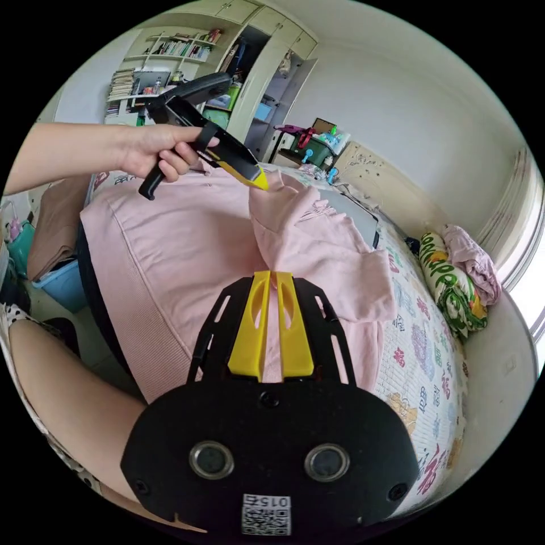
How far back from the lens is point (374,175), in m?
2.379
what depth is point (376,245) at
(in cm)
109.5
